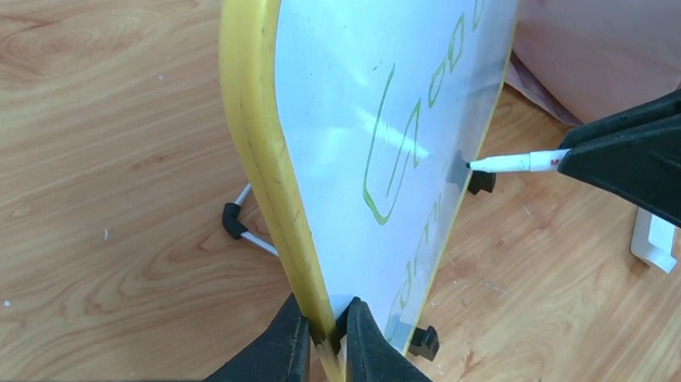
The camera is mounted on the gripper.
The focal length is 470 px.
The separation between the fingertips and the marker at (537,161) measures 14 centimeters.
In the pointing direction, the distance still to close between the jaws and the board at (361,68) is 1 centimeter.
